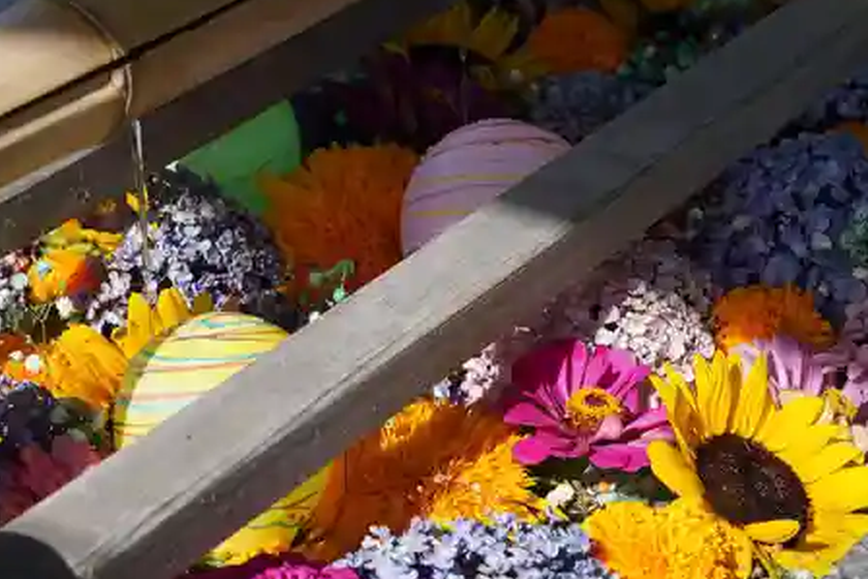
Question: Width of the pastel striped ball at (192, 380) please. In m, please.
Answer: 0.085 metres.

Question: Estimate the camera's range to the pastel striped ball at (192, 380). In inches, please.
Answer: 32.0 inches.

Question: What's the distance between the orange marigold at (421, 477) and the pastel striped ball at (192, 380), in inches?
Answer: 3.7 inches.

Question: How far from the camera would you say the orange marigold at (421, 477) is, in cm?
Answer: 84.7 centimetres.

